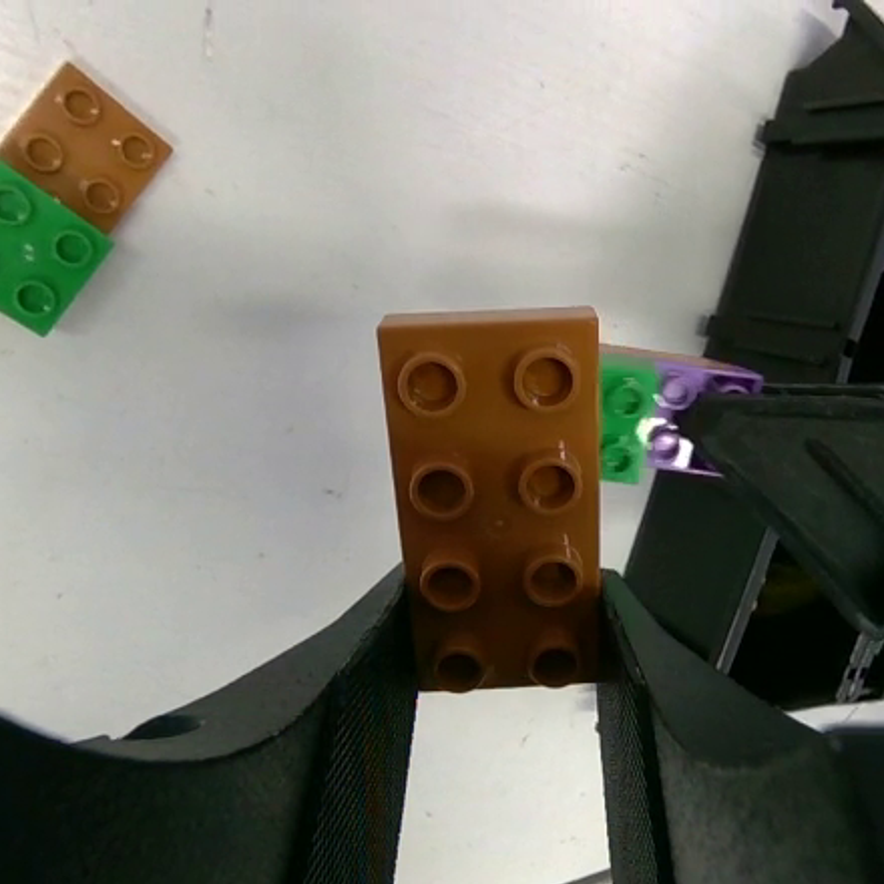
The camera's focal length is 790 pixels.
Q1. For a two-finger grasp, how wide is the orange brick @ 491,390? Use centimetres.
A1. Around 3.2 centimetres across.

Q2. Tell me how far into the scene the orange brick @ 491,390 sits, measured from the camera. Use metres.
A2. The depth is 0.119 metres.

